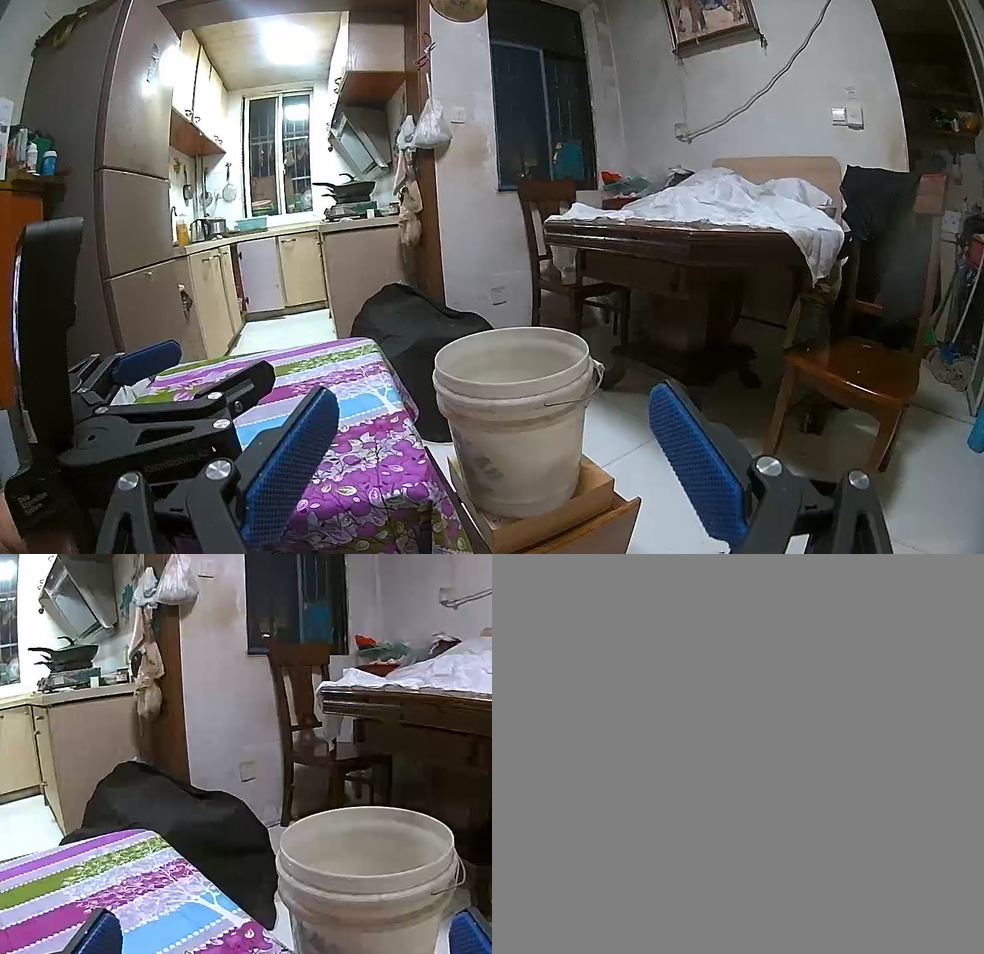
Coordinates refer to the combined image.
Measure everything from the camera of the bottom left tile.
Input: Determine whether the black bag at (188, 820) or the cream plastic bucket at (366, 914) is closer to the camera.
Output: the cream plastic bucket
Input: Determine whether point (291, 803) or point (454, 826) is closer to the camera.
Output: point (454, 826)
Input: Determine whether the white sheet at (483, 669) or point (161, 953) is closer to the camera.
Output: point (161, 953)
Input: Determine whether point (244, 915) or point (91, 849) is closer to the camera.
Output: point (244, 915)
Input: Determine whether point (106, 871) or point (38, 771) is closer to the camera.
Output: point (106, 871)
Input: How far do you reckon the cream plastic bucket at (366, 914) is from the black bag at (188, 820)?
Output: 105.6 centimeters
